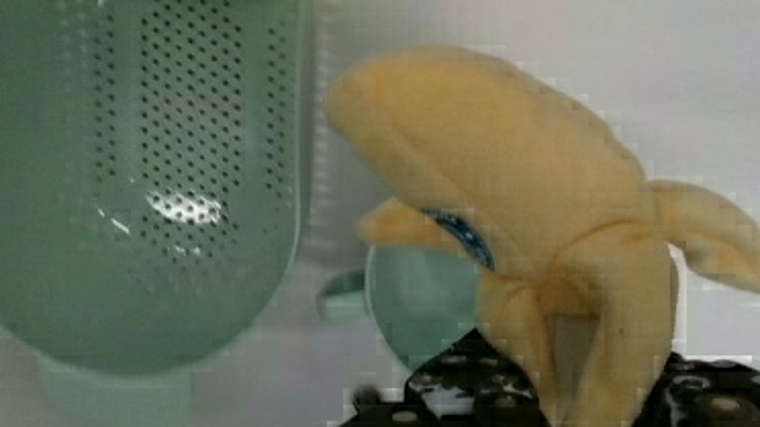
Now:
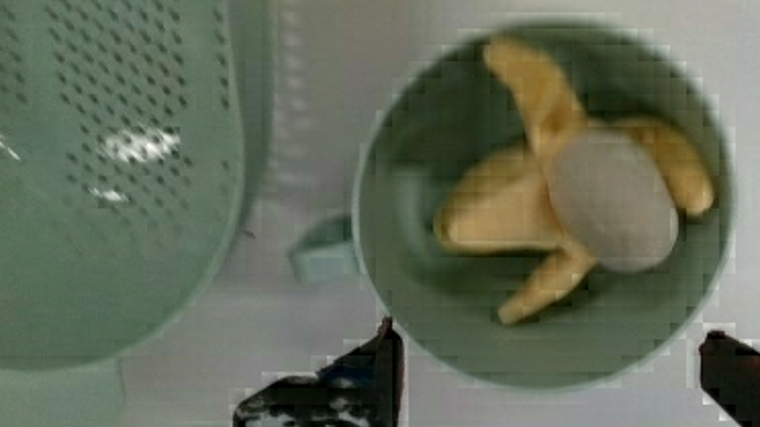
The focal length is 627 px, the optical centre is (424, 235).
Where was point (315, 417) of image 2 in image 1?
on the gripper
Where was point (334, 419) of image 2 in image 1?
on the gripper
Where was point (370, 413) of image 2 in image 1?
on the gripper
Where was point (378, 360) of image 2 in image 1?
on the gripper
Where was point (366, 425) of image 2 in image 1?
on the gripper
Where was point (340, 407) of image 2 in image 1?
on the gripper
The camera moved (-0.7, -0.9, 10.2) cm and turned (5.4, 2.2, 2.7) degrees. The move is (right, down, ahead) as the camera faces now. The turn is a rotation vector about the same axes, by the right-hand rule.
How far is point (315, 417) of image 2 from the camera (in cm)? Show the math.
In image 1: it moves with the camera, so can't triangulate
Estimated depth ≈ 10.4 cm
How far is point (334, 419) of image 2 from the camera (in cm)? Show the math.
In image 1: it moves with the camera, so can't triangulate
Estimated depth ≈ 10.5 cm
